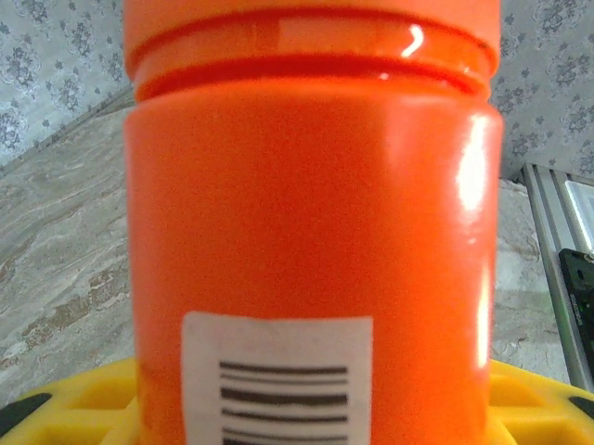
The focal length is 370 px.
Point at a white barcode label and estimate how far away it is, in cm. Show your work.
Position in the image: (288, 380)
Opposite edges: (182, 378), (370, 378)
Span in the image = 370 − 182 = 188 px
Real span ≈ 2.5 cm
Distance = focal length × real span / span in the image = 370 × 2.5 / 188 = 4.9 cm
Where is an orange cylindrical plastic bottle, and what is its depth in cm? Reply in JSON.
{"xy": [314, 139], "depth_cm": 4.3}
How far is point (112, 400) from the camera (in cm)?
6.8
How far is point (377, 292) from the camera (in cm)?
4.5
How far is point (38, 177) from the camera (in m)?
0.477
